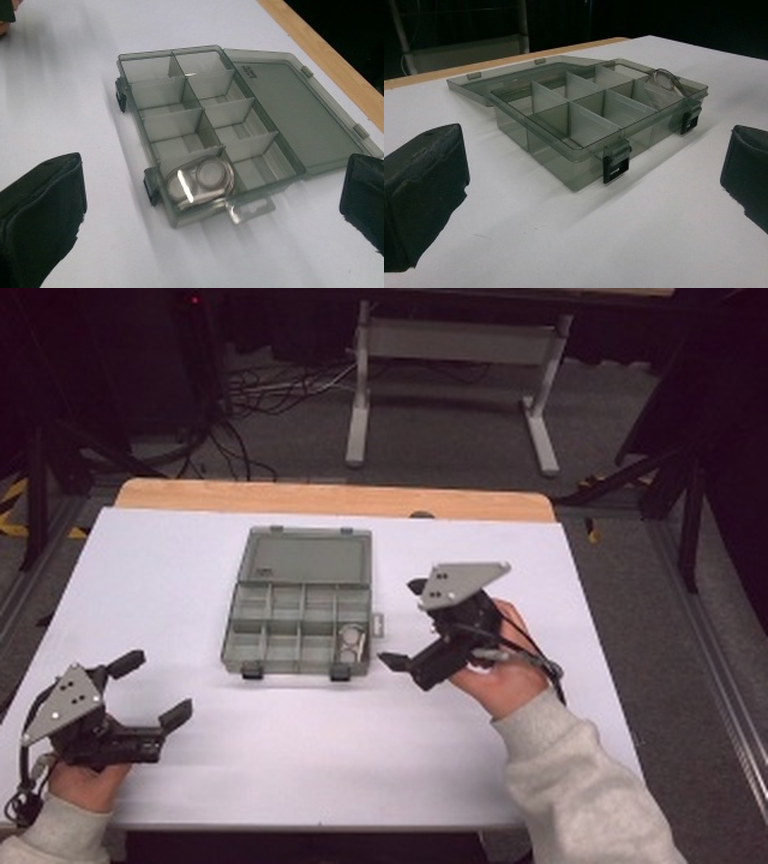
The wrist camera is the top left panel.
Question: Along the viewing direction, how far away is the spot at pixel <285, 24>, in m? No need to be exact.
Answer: 0.51 meters

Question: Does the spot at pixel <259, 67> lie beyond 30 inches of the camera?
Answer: no

